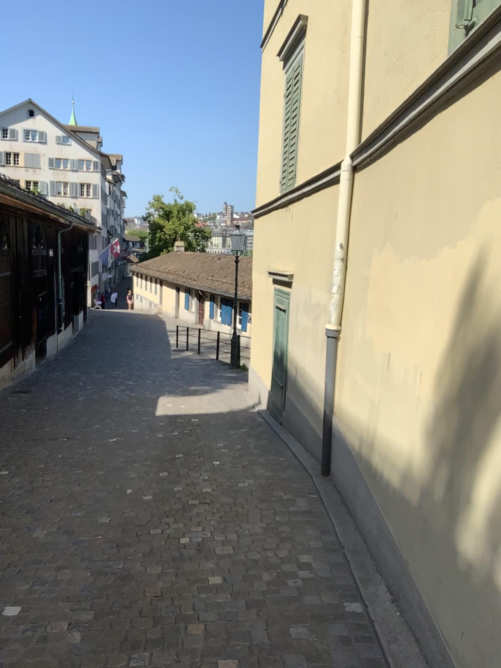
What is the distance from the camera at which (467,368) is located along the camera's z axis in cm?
204

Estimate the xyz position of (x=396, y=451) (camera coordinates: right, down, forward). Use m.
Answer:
(0.77, 0.63, 2.96)

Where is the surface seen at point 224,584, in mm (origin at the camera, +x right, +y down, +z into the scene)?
(-149, 1385, 3072)

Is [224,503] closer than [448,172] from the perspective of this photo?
No

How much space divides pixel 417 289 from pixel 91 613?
2283 mm

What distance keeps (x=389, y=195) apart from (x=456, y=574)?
7.16ft

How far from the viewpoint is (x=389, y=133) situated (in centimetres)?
338

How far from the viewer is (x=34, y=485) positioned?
4961 millimetres

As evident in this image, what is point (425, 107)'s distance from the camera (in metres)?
2.74

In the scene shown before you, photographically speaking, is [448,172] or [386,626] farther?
[386,626]

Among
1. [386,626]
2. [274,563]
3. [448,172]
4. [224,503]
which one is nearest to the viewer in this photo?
[448,172]

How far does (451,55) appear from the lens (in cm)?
234

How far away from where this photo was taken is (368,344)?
3777 mm

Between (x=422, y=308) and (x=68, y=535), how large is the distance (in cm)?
283

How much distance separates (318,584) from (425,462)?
107cm

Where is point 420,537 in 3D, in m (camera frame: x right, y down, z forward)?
(0.75, 0.91, 2.48)

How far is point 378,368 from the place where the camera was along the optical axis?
3.47 metres

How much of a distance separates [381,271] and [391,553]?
1.65 meters

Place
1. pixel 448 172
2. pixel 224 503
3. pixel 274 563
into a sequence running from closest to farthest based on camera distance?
pixel 448 172
pixel 274 563
pixel 224 503

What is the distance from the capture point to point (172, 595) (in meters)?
2.97

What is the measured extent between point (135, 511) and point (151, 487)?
60 cm

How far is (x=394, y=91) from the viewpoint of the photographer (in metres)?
3.50
